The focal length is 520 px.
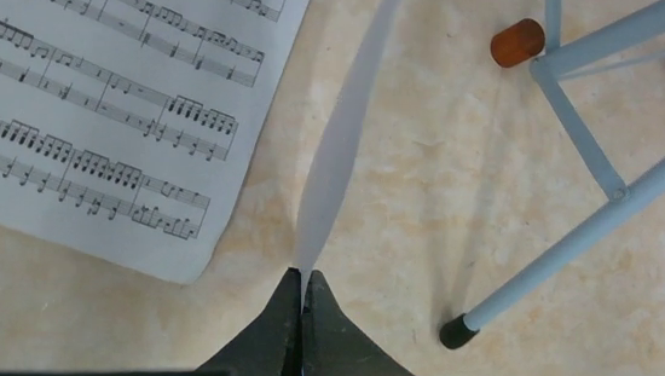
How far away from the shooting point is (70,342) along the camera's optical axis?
0.283m

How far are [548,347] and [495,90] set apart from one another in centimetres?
21.0

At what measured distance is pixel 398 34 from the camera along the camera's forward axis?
0.399 metres

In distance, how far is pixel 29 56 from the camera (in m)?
0.293

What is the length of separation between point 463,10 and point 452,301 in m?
0.228

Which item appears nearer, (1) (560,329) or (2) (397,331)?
(2) (397,331)

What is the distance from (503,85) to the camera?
1.421ft

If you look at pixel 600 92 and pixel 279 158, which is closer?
pixel 279 158

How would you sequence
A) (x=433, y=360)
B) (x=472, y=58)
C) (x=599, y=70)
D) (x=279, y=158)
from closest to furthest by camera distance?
(x=279, y=158) → (x=433, y=360) → (x=472, y=58) → (x=599, y=70)

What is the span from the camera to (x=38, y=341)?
10.89 inches

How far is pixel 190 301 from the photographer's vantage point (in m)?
0.313

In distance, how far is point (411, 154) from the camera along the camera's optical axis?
39.0 centimetres

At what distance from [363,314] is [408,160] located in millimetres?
117

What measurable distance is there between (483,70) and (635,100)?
6.74 inches

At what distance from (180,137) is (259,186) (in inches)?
2.31

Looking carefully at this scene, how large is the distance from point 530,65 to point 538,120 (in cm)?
4.5

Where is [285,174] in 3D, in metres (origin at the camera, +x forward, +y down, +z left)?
(0.349, -0.009, 0.031)

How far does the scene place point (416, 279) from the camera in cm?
37.8

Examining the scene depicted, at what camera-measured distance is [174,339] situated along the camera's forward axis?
306 mm

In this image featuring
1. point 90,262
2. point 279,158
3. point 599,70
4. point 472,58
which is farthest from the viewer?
point 599,70

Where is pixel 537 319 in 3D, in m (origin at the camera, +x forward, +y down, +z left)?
(0.417, 0.105, -0.162)

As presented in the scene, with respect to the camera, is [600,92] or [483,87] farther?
[600,92]

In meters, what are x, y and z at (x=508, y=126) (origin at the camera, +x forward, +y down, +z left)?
(0.430, -0.049, -0.141)
